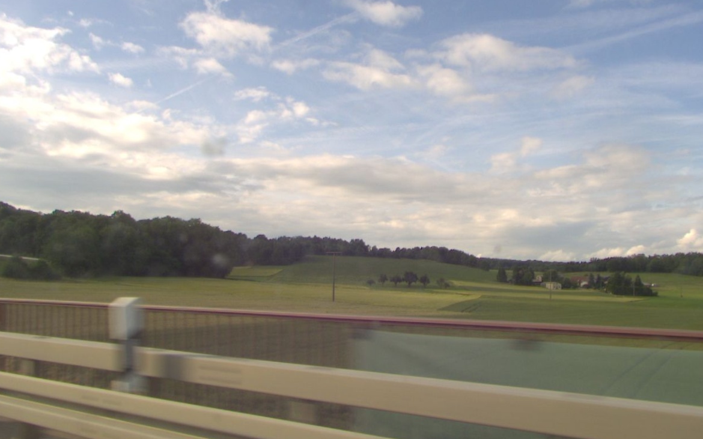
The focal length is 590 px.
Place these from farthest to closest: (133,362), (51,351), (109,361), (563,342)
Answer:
1. (563,342)
2. (51,351)
3. (109,361)
4. (133,362)

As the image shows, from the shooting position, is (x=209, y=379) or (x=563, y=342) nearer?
(x=209, y=379)

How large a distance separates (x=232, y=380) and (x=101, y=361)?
124ft

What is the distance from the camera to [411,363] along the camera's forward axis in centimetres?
4890

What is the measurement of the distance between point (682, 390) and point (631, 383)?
3452 millimetres

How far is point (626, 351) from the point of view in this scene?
205 ft

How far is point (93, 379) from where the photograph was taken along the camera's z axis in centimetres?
554

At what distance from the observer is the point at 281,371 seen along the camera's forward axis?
43.8 m

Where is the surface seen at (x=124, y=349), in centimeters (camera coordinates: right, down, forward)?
(-138, 75, 356)

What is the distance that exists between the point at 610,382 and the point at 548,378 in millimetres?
4557

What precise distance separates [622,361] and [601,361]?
2.67 meters

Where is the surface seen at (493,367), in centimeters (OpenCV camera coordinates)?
(1166, 1158, 4751)

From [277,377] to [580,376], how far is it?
22902mm

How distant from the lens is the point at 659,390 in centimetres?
3916

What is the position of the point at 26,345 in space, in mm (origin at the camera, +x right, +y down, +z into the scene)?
(-2456, 909, 4419)

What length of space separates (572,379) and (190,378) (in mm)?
27281

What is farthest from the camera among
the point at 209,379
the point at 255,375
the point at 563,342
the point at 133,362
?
the point at 563,342

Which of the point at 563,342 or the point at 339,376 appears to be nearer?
the point at 339,376

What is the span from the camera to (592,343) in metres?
71.8

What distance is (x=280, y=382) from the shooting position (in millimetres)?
39617

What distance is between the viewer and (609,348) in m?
65.1

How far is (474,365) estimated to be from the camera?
4876 cm

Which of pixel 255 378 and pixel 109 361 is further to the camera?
pixel 255 378
